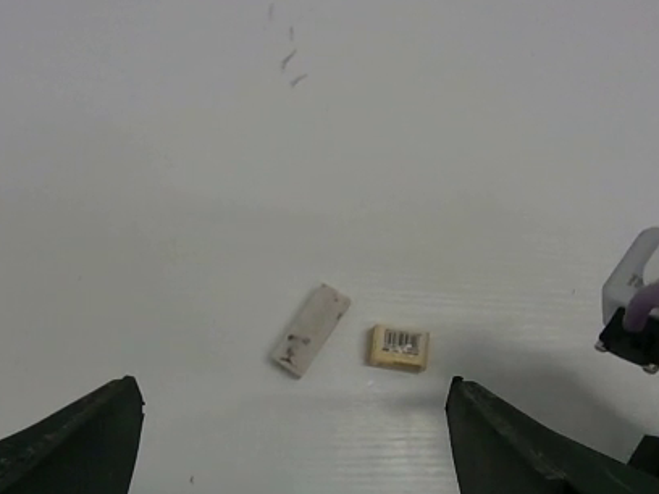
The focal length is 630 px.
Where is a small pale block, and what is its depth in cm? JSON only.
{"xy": [327, 305], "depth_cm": 36.5}
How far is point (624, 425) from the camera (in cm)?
37.0
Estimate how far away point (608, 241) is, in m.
0.40
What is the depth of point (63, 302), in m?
0.36
